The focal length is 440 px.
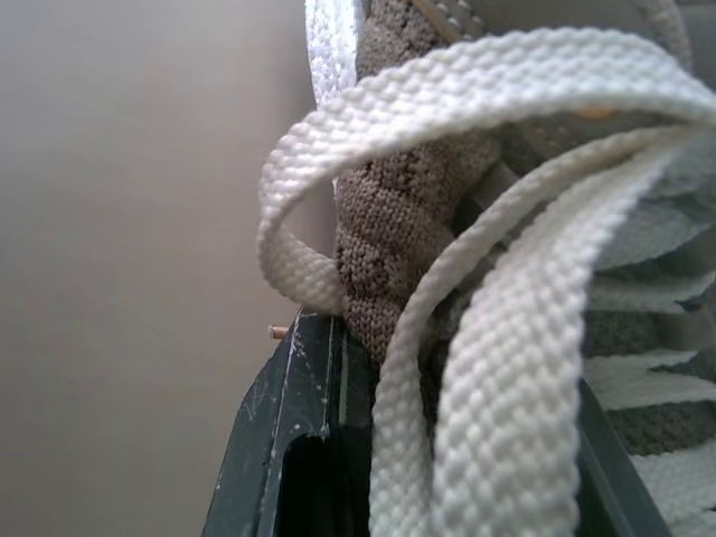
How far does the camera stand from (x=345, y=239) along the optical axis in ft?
0.245

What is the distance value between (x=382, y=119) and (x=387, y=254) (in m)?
0.021

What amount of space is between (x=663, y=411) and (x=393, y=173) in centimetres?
6.9

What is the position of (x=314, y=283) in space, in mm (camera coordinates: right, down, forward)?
(-8, 3, 75)

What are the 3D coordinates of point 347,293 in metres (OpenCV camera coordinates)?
(-0.002, 0.005, 0.075)

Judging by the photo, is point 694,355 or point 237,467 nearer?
point 237,467

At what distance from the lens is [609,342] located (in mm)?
81

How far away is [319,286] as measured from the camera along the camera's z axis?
7.5 centimetres

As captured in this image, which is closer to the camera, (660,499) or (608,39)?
(608,39)

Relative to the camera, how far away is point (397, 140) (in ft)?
0.193

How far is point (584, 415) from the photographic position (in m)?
0.061

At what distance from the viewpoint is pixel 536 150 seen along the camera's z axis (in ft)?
0.224

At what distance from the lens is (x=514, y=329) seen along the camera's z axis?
0.056m

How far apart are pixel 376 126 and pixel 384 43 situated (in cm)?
2.4

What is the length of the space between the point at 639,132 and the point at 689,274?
0.039m

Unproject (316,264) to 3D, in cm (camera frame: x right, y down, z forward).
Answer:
(-0.8, 0.0, 7.5)

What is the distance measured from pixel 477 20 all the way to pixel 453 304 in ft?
0.147

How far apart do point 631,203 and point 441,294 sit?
1.07 inches

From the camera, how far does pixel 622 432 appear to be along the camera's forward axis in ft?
0.272

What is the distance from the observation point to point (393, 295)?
71 mm
